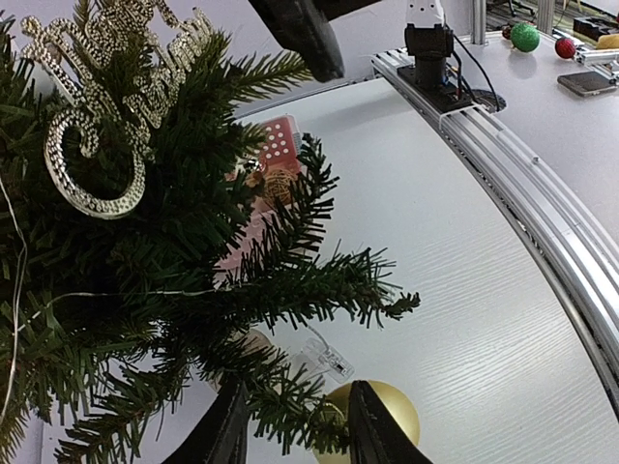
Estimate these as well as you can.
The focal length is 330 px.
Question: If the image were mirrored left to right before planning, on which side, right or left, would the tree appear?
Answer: right

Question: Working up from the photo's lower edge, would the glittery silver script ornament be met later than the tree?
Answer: yes

